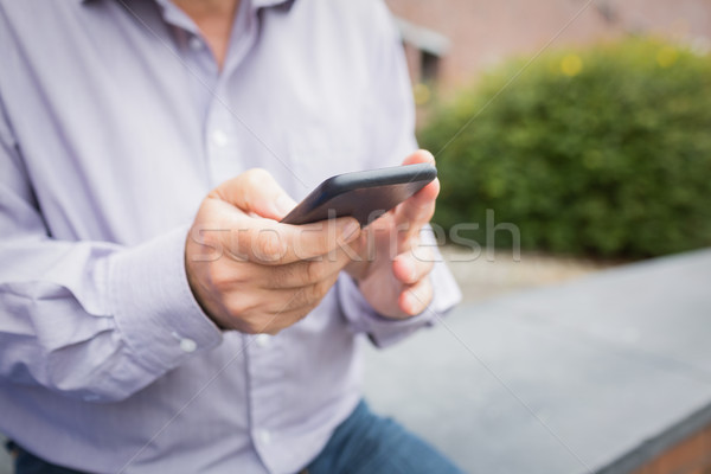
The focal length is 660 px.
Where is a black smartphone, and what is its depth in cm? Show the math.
Location: (362, 193)
Edges: (281, 221), (436, 172)
Span in the image = √((436 - 281)² + (221 - 172)²) = 163 px
Actual span ≈ 11.8 cm
Distance from the camera = focal length × actual span / span in the image = 660 × 11.8 / 163 = 47.8 cm
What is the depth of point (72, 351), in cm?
58.8
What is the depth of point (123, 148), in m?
0.662
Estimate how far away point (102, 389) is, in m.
0.596
